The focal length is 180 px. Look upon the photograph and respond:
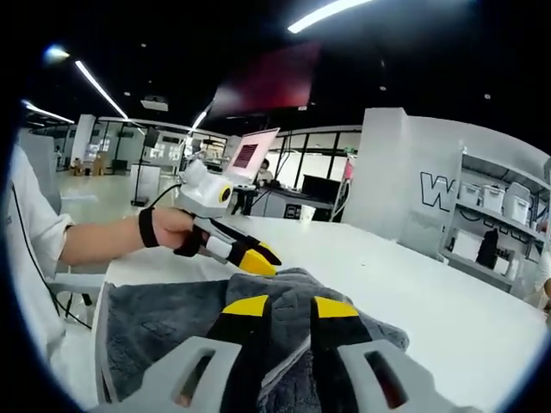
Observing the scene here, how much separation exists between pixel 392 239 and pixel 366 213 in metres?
0.55

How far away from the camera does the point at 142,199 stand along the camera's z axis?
2.82 m

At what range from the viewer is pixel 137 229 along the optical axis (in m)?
0.19

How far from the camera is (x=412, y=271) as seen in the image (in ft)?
1.65

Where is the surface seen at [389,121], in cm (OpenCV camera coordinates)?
(158.2, -144.1, 219.5)

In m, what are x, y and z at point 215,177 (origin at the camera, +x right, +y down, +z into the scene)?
(-0.098, -0.052, 0.236)

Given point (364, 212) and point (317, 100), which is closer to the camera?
point (364, 212)

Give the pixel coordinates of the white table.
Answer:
[448,292]

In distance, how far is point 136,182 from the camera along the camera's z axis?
2.56 m

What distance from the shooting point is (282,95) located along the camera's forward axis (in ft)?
1.79

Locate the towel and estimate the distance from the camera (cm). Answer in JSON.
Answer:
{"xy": [164, 318], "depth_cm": 13.9}

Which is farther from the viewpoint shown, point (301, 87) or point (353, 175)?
point (353, 175)

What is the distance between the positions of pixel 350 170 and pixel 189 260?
2.77 metres

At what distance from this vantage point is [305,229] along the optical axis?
76.0 centimetres

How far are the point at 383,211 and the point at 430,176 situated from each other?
0.92m

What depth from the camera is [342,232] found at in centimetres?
87.1

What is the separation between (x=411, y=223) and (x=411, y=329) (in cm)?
171.8

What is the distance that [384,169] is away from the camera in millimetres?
2322

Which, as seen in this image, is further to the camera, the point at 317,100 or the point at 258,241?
the point at 317,100
